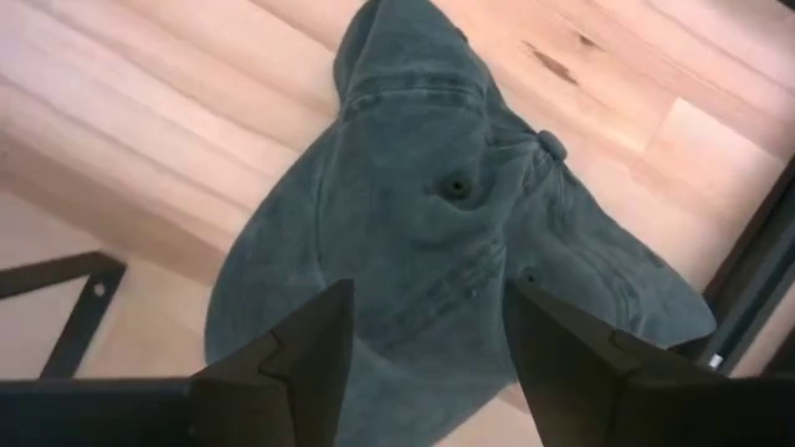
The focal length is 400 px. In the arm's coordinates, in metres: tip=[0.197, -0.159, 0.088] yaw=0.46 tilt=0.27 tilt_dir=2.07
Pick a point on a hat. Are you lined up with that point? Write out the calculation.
Hat: at (431, 205)
Where the gripper would land: (421, 258)
Gap right in the image ≈ 0.004 m
Gap up in the image ≈ 0.021 m
Image right, in the arm's axes = (cos(yaw), sin(yaw)) = (cos(0.46), sin(0.46)) = (0.896, 0.444)
Image up, in the arm's axes = (-sin(yaw), cos(yaw)) = (-0.444, 0.896)
Move = gap right × image right + gap up × image up = 0.004 × (0.896, 0.444) + 0.021 × (-0.444, 0.896) = (-0.006, 0.021) m
Target = tip + move = (0.197, -0.159) + (-0.006, 0.021) = (0.191, -0.138) m
Distance to move = √((-0.006)² + 0.021²) = 0.022 m
Lined up (within 0.02 m)? 0.022 ≥ 0.02, so no
